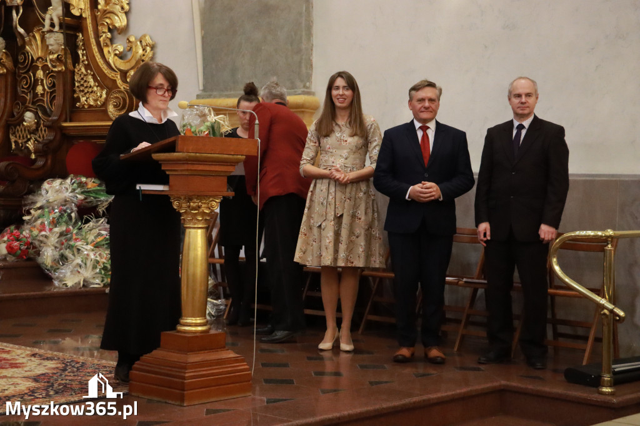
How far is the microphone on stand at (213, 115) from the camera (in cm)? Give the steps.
Edge pixels: (179, 103), (258, 102)
Physical span ≈ 37.0 cm
Span in pixels = sqrt((258 - 179)^2 + (103 - 102)^2) = 79 px
Focal length ≈ 830 px
Depth = focal length * physical span / span in pixels = 830 * 37.0 / 79 = 388.7 cm
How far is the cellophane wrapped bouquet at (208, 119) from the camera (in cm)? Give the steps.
Edge pixels: (180, 122), (229, 124)
Physical span ≈ 24.2 cm
Span in pixels = sqrt((229 - 180)^2 + (124 - 122)^2) = 49 px
Depth = focal length * physical span / span in pixels = 830 * 24.2 / 49 = 409.9 cm
